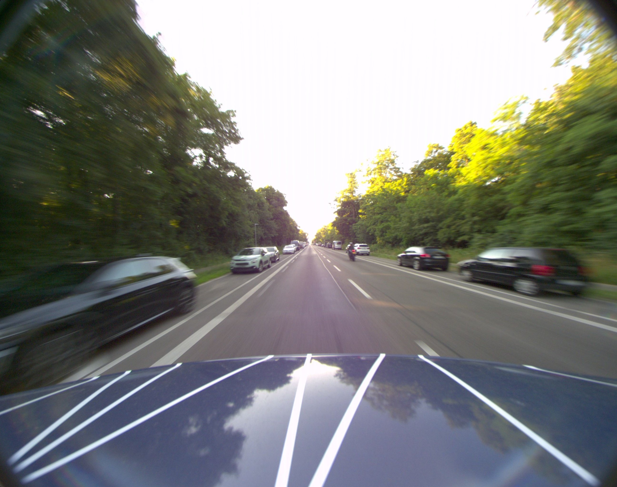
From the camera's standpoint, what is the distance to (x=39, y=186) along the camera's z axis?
4.78 meters

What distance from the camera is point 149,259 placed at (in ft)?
42.8

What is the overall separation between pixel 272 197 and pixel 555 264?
58.7 metres

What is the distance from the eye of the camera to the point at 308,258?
76.8ft

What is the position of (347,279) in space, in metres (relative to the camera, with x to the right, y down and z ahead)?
(1.74, 1.53, 9.95)

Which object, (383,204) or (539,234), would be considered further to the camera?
(383,204)

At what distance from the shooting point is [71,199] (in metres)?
7.92

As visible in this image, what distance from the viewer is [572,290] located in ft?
19.1

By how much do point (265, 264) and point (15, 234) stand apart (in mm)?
9415

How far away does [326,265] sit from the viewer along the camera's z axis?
1702cm

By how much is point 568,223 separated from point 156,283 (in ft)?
60.5

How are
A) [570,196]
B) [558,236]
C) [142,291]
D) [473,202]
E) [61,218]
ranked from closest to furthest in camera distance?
[142,291], [61,218], [570,196], [558,236], [473,202]

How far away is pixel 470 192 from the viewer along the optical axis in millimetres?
19147

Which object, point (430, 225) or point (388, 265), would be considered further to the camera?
point (430, 225)

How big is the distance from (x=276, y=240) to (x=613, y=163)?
198 feet

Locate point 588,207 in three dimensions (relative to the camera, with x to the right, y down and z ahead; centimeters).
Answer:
(1432, -197, 1115)

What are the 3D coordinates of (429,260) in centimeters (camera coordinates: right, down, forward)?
(655, 78, 1183)

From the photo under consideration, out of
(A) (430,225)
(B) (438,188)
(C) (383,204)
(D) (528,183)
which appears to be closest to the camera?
(D) (528,183)

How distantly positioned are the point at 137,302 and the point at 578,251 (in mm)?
18066

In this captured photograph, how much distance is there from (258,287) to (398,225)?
26.5m

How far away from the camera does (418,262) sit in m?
12.3

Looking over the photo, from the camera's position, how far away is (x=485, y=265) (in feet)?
25.5

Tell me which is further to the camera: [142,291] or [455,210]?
[455,210]
